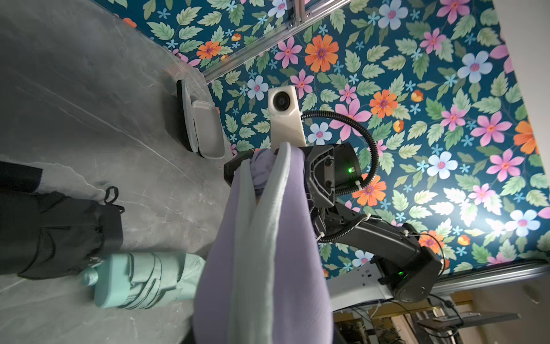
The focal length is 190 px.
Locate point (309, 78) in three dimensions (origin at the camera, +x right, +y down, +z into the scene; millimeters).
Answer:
(166, -339, 731)

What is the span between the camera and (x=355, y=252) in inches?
31.28

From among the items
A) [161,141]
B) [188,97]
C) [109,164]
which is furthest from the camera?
[188,97]

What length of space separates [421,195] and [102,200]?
0.913m

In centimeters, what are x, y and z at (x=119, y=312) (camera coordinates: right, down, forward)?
(-18.5, 16.5, 24.3)

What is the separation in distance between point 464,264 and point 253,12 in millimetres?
1103

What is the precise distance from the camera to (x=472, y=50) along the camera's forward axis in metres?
0.614

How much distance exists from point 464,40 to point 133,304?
104.5 cm

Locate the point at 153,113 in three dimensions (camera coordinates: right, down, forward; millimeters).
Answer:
(-245, -122, 418)

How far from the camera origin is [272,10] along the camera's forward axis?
0.610 meters

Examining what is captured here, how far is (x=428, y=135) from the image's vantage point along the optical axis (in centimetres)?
67.2

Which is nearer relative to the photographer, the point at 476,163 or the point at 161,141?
the point at 161,141

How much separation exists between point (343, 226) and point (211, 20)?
0.605 meters

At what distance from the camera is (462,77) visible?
2.065ft

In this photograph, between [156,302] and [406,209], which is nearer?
[156,302]

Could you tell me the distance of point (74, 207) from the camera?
0.198 metres

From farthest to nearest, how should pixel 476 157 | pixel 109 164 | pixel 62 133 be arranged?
pixel 476 157
pixel 109 164
pixel 62 133

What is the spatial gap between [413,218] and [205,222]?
75.2cm

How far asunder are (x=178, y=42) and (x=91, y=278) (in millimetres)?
588

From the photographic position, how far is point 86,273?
212mm

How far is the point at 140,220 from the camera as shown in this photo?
30.9cm

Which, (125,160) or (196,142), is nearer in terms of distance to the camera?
(125,160)

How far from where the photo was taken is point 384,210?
743 millimetres
